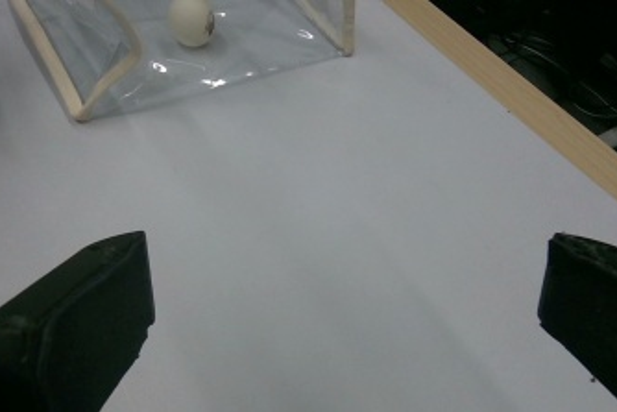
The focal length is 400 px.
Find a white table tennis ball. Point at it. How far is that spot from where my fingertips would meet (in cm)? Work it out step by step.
Where the fingertips would meet: at (343, 244), depth ≈ 11.2 cm
White table tennis ball: at (185, 30), depth ≈ 34.1 cm
Forward = object depth − fingertip depth = 34.1 − 11.2 = 22.9 cm
Right of the fingertips ≈ -11.6 cm
Down from the fingertips ≈ -16.9 cm
Distance = √(forward² + right² + down²) = √(22.9² + (-11.6)² + (-16.9)²) = 30.7 cm
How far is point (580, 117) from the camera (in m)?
1.404
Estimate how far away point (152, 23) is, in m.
0.359
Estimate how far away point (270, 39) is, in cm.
37.3
